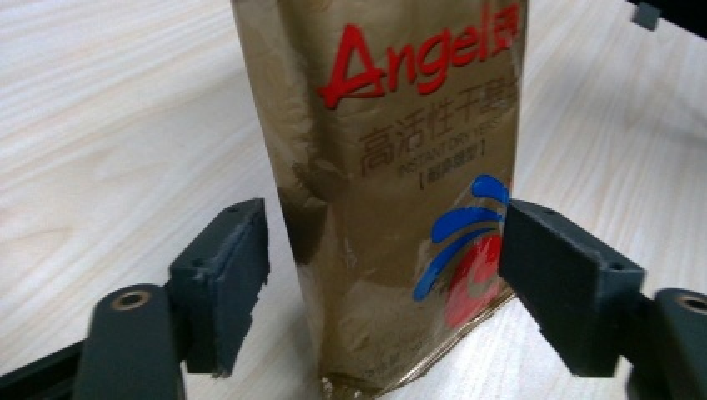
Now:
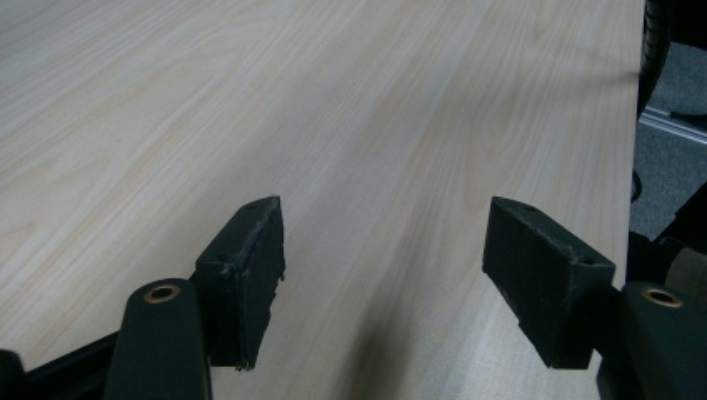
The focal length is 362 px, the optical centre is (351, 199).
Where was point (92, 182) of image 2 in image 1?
[144, 190]
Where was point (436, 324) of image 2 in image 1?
out of view
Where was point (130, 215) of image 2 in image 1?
[183, 242]
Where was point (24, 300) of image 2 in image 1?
[44, 325]
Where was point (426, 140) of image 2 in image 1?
hidden
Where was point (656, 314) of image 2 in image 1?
on the gripper
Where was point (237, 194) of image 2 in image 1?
hidden
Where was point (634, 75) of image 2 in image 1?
out of view
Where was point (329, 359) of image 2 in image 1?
out of view
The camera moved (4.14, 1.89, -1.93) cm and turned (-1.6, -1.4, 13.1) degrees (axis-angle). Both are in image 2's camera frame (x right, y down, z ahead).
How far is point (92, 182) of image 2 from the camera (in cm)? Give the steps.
Match in image 1: (144, 190)
Lens distortion: small
Corrected for the turn = (144, 190) rotated by (1.6, 1.4, -13.1) degrees = (158, 226)
Parallax in x = 158 - 92 = 66 px
Pixels from centre = 158 - 351 = -193 px
Depth = (focal length × move right - pixels from centre × move ahead) / parallax = (362 × 4.14 - (-193) × (-1.93)) / 66 = (1498.68 - 372.49) / 66 = 1126.19 / 66 = 17.1 cm
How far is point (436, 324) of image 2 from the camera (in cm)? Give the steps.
Match in image 1: out of view, so can't triangulate
Depth ≈ 13.9 cm
